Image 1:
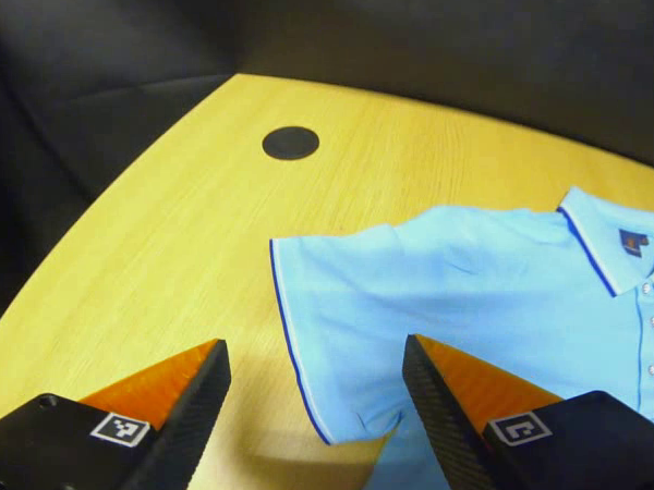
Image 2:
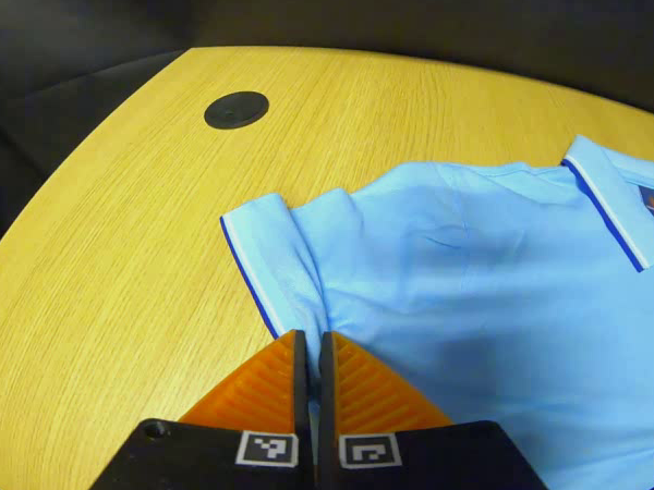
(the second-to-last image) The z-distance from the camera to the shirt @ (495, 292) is 21.1 centimeters.
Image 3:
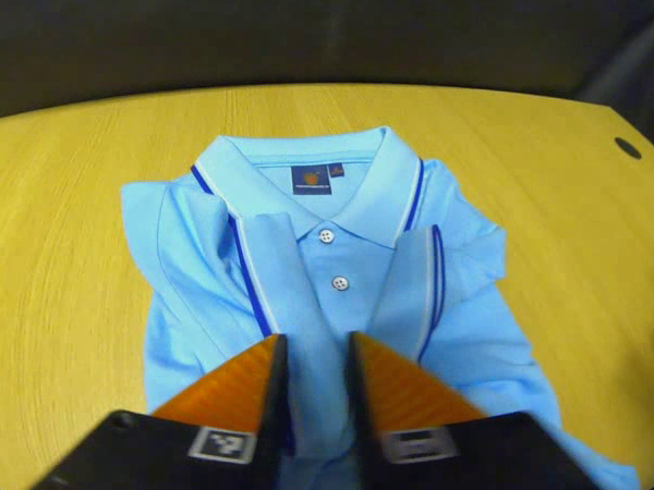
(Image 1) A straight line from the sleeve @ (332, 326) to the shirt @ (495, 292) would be 11.0 centimeters long.
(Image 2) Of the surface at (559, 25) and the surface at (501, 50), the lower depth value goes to the surface at (559, 25).
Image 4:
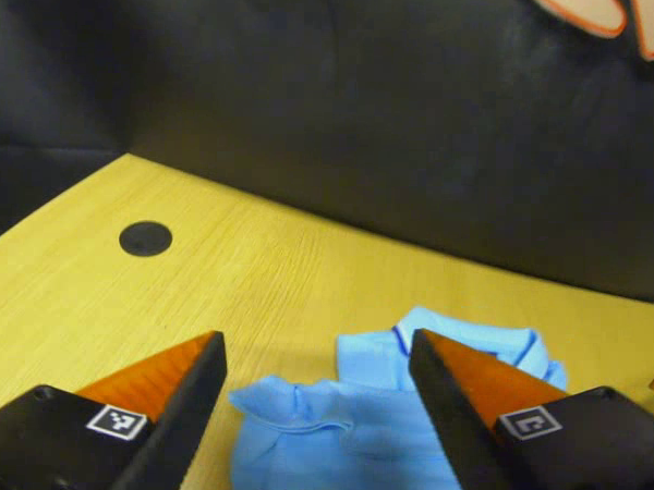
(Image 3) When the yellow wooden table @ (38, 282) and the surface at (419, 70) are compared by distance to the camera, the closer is the yellow wooden table @ (38, 282).
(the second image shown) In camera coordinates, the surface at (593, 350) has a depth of 14.1 centimeters.
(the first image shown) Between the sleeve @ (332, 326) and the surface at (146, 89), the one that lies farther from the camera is the surface at (146, 89).
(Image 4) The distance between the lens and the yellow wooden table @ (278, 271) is 31.8 centimeters.
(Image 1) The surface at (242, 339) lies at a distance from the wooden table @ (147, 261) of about 8.9 centimeters.
